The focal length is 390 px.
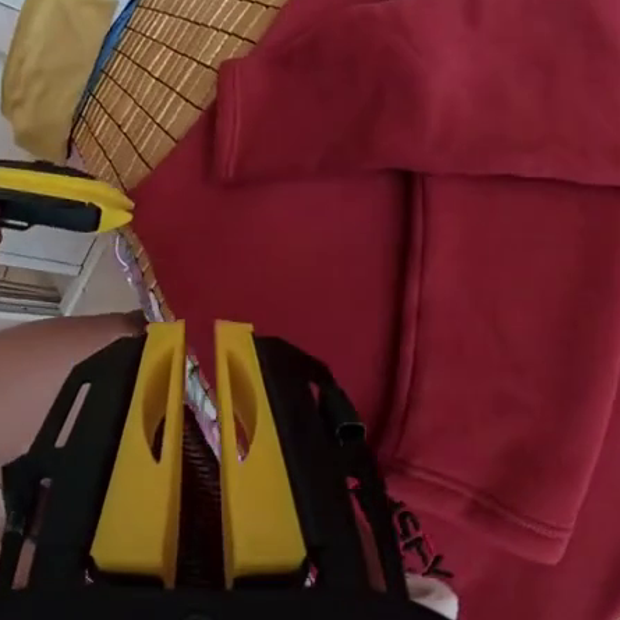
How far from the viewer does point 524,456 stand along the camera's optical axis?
17.9 centimetres

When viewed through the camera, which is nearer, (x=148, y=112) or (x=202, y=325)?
(x=202, y=325)

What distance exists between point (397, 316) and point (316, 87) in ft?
0.535

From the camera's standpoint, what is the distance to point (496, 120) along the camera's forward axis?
7.73 inches

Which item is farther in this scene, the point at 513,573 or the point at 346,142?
the point at 346,142

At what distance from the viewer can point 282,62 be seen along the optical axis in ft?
0.872

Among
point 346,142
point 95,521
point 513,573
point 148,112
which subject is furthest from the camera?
point 148,112

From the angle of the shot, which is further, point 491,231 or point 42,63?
point 42,63

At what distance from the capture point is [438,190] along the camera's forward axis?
0.704 ft

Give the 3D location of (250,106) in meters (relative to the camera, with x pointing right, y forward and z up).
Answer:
(-0.040, 0.281, 0.159)

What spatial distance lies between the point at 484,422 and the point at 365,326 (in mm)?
83

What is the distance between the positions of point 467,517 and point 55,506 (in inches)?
7.75

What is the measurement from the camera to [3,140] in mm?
858

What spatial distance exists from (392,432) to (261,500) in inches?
6.23

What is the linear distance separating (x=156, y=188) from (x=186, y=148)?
48 millimetres

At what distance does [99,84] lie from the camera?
0.485 m

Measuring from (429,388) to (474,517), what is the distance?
0.073 metres

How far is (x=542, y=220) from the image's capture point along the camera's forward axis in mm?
185

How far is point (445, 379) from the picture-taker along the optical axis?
204 mm

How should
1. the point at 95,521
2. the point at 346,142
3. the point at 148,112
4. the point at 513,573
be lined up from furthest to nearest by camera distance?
the point at 148,112 > the point at 346,142 > the point at 513,573 > the point at 95,521

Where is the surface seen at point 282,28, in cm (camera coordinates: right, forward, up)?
(-0.9, 27.7, 23.0)

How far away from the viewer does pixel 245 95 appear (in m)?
0.282

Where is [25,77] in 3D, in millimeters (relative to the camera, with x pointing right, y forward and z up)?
(-434, 455, 396)
